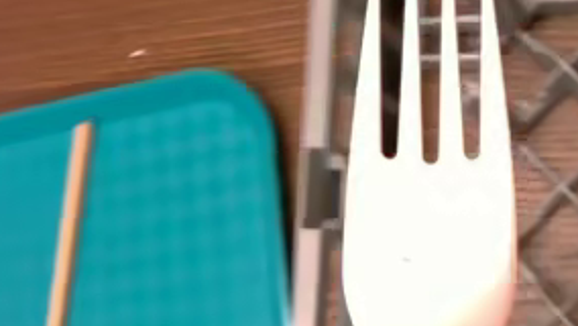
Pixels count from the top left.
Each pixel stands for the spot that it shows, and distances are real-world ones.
**Between the spot at [49, 137] and the spot at [55, 68], how far is it?**
4.5cm

**Work out how far the spot at [17, 180] is from the camera's viewpoint.**
44.6cm

**Camera distance of the spot at [94, 182]?**
41.8cm

**What is the range offset of the spot at [55, 68] behind the spot at [560, 322]?**
17.9cm

**Need depth of the spot at [49, 137] from the camera.**
44.0cm

